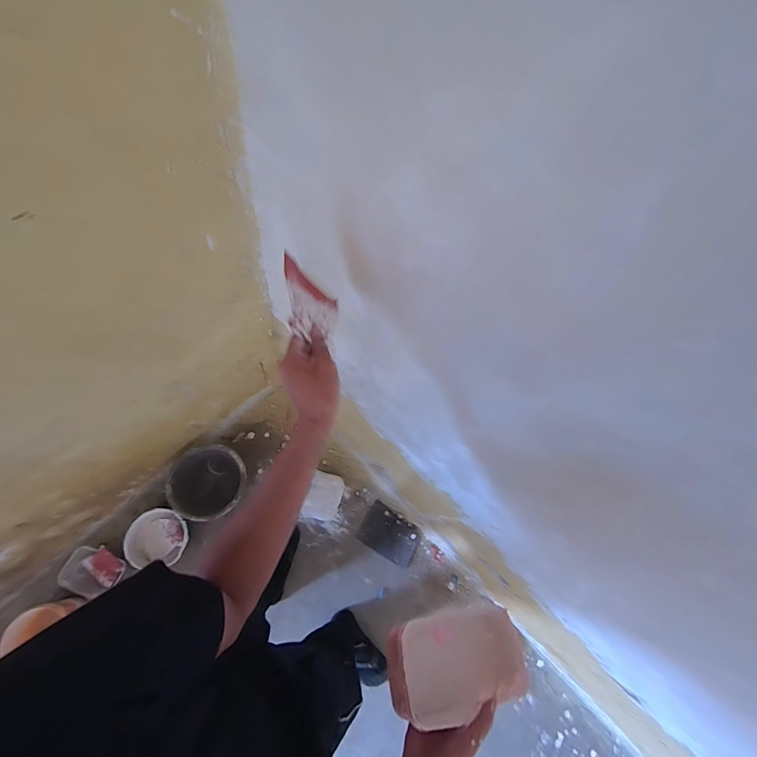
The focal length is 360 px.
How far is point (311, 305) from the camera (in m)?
0.49
